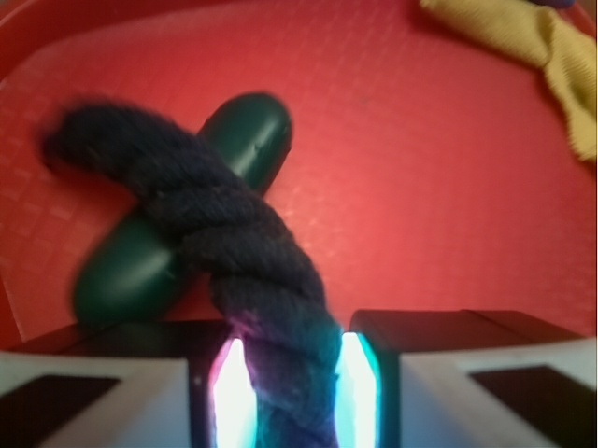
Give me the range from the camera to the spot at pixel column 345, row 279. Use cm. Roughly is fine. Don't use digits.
ten centimetres

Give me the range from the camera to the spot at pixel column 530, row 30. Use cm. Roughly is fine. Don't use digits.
fifteen centimetres

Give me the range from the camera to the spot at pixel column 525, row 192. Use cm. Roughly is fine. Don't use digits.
thirteen centimetres

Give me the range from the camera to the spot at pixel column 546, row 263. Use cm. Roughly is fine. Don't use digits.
twelve centimetres

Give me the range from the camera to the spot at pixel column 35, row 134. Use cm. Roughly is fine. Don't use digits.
ten centimetres

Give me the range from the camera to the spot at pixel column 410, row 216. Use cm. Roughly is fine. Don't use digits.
eleven centimetres

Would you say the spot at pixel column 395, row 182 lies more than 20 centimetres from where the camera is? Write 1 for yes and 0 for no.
0

